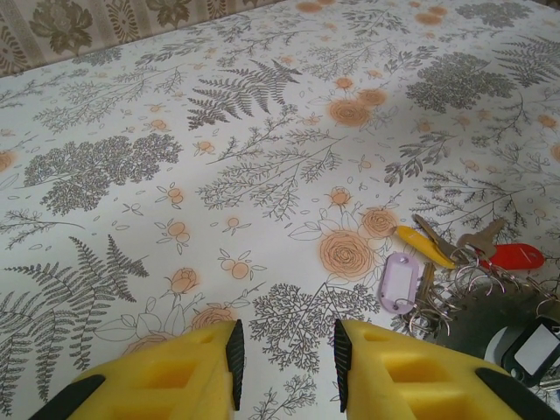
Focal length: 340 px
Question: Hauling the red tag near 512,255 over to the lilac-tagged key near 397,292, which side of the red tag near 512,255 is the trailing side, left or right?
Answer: Right.

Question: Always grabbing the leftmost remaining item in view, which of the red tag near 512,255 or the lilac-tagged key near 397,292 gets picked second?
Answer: The red tag.

